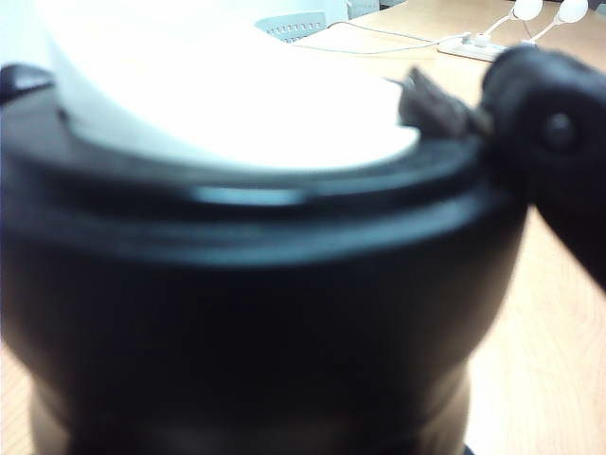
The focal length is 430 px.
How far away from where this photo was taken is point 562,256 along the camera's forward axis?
43.3 centimetres

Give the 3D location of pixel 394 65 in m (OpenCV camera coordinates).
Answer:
(0.234, -0.437, 1.179)

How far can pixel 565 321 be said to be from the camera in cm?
34.6

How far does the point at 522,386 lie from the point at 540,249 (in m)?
0.198

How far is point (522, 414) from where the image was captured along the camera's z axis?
0.868ft

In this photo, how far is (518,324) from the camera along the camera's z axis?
336 millimetres

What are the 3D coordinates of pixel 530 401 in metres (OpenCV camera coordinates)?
(0.141, 0.111, 0.275)

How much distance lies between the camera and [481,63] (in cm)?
130.6

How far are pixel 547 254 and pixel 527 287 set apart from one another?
0.244 ft

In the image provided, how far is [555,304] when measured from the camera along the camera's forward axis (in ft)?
1.189

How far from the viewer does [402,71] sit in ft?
3.699

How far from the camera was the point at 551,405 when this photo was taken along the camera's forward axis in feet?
0.897

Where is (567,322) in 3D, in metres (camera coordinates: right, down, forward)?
(0.206, 0.077, 0.345)

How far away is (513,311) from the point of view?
13.76 inches

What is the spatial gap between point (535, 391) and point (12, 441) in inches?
12.03

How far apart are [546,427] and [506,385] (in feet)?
0.108
